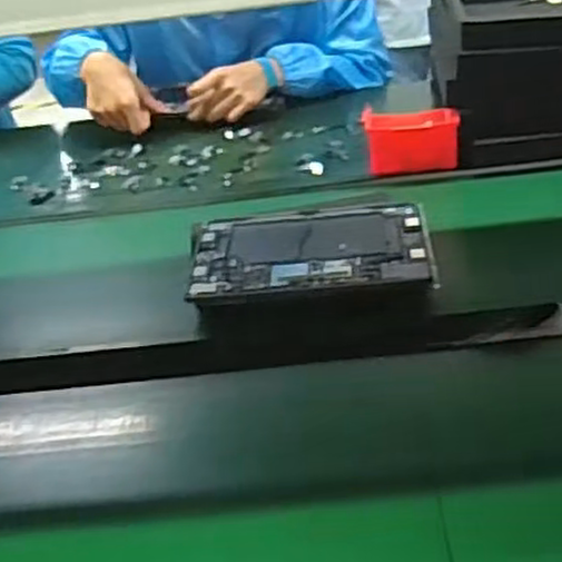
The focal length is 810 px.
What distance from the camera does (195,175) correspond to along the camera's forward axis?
115.1 centimetres

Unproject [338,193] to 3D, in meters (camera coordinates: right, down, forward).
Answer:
(0.076, -0.114, 1.045)

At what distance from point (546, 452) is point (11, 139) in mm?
1072

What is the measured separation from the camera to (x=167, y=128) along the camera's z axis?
52.24 inches

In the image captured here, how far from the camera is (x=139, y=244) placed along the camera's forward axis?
43.20 inches

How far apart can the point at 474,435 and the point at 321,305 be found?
0.219m

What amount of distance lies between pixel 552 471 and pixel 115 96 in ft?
2.882

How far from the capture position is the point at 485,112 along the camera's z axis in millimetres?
987

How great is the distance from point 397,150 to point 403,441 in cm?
44.5

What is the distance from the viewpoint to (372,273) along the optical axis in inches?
33.11

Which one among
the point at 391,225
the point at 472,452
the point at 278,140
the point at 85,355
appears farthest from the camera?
the point at 278,140

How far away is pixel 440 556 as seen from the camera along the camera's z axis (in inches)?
22.93

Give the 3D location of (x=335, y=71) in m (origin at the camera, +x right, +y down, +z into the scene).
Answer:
(0.090, -0.345, 1.318)

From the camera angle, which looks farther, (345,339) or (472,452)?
(345,339)

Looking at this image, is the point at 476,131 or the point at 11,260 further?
the point at 11,260

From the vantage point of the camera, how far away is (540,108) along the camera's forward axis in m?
0.947

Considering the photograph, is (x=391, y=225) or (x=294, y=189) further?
(x=294, y=189)

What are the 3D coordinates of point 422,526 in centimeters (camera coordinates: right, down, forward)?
(10.7, 18.5, 61.1)

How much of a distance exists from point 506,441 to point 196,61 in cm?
99.9

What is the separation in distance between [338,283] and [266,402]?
0.161 meters

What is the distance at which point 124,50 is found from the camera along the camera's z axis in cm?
143.5

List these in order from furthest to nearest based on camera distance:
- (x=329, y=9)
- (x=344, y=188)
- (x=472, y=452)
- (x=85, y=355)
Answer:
(x=329, y=9)
(x=344, y=188)
(x=85, y=355)
(x=472, y=452)

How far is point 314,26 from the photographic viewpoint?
139.8 centimetres
